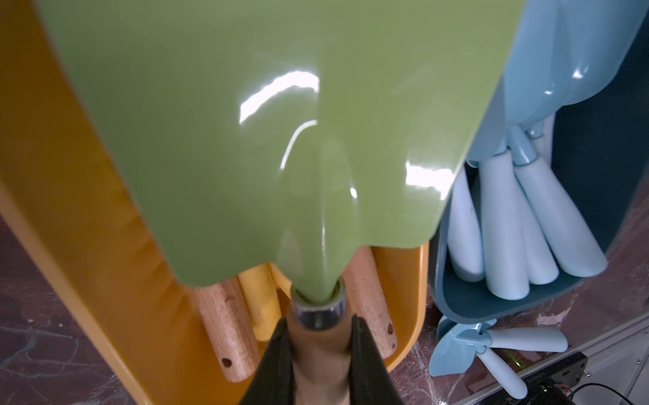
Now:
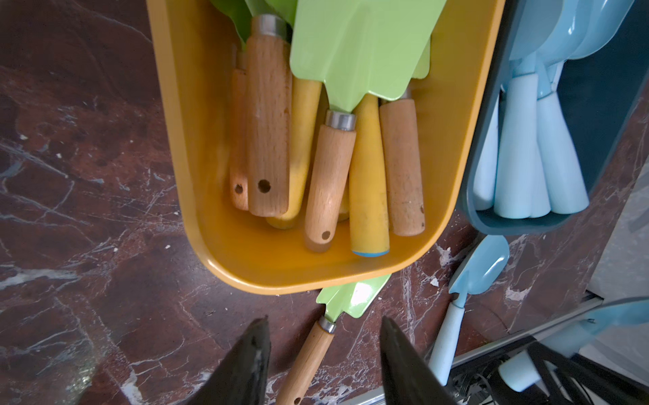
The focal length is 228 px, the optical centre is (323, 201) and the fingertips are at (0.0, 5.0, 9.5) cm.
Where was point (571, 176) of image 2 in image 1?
[577, 239]
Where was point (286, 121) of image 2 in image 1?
[231, 305]
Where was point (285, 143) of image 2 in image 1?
[235, 323]
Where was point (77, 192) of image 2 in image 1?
[82, 346]
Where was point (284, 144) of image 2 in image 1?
[233, 325]
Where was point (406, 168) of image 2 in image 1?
[364, 300]
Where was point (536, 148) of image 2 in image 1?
[523, 222]
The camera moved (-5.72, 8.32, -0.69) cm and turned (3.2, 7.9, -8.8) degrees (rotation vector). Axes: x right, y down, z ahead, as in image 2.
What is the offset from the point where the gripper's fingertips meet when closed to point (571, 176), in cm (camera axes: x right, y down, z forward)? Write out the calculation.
In image 1: (577, 239)
Lens distortion: small
Corrected for the turn = (577, 239) rotated by (-3.2, -7.9, 8.8) degrees = (510, 279)
Disparity in y = 279 − 176 = 103 px
Pixels from centre = 279 − 201 = 78 px
Depth = (focal length × move down − pixels from centre × move ahead) / disparity = (228 × 8.32 − 78 × (-0.69)) / 103 = (1896.96 − (-53.82)) / 103 = 1950.78 / 103 = 18.9 cm
Right of the camera ≈ 20.7 cm
Down from the camera ≈ -1.9 cm
From the fingertips = (right, down, depth) − fingertips = (20.7, -1.9, 18.9) − (0.0, 5.0, 9.5) = (20.7, -6.9, 9.4) cm
Would closing now pinch that exact spot? no
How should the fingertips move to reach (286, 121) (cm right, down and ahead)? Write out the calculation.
In image 1: (231, 305)
Lens distortion: small
Corrected for the turn = (231, 305) rotated by (-3.2, -7.9, 8.8) degrees = (171, 310)
Disparity in y = 310 − 121 = 189 px
Pixels from centre = 310 − 201 = 109 px
Depth = (focal length × move down − pixels from centre × move ahead) / disparity = (228 × 8.32 − 109 × (-0.69)) / 189 = (1896.96 − (-75.21)) / 189 = 1972.17 / 189 = 10.4 cm
Right of the camera ≈ -1.7 cm
Down from the camera ≈ -3.4 cm
From the fingertips = (right, down, depth) − fingertips = (-1.7, -3.4, 10.4) − (0.0, 5.0, 9.5) = (-1.7, -8.4, 0.9) cm
Would closing now pinch that exact spot? no
